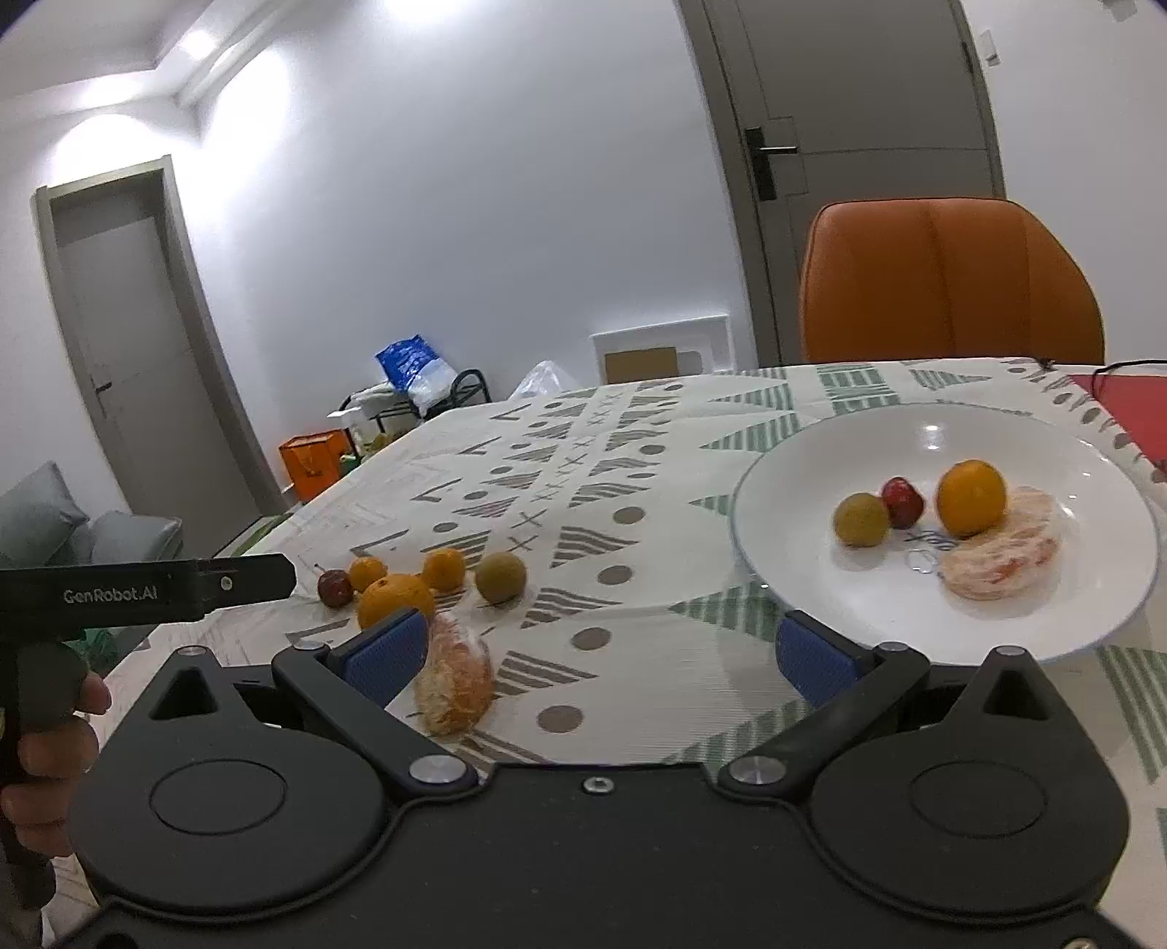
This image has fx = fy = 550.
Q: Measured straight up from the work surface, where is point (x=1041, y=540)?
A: 1.0 inches.
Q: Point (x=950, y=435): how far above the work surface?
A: 1.0 inches.
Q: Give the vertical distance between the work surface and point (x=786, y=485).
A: 1.0 inches.
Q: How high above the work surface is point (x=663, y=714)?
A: 0.0 inches.
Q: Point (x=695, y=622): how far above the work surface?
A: 0.0 inches.
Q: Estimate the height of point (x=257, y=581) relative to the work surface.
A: 3.3 inches.
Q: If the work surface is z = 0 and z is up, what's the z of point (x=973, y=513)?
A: 0.9 inches.
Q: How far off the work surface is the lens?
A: 6.6 inches.
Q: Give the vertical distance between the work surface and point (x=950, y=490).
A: 1.2 inches.
